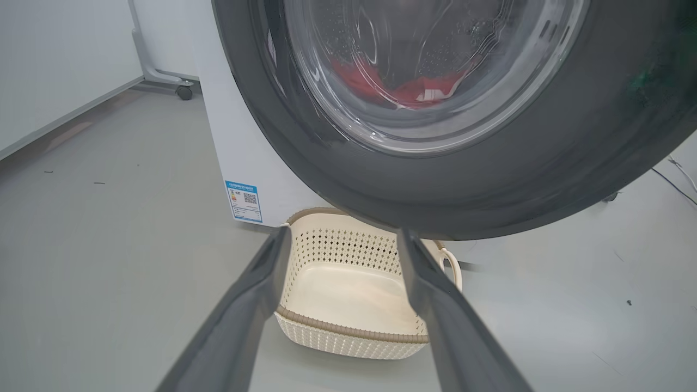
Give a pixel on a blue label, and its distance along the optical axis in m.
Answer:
(244, 200), 0.515 m

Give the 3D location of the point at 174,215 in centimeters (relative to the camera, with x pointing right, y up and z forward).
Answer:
(-36.7, -1.6, 55.2)

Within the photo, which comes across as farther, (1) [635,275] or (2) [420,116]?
(1) [635,275]

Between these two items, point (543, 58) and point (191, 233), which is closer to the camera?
point (543, 58)

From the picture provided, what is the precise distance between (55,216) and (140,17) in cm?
73.9

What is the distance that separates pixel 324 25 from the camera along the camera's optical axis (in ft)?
1.109

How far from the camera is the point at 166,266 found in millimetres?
472

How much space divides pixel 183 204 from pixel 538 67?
663 mm

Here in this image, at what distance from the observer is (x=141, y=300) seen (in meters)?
0.422

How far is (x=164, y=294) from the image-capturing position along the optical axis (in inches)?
17.24

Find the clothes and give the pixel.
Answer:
[402,90]

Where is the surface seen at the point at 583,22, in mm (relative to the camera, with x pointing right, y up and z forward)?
(240, 191, 258)

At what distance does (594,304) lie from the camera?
589mm

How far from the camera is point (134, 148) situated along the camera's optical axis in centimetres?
65.6

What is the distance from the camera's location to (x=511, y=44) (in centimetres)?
31.8

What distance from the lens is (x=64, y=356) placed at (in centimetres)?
34.2

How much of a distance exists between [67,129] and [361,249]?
32.23 inches

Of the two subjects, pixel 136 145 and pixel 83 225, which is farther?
pixel 136 145

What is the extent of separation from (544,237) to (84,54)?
1413 mm
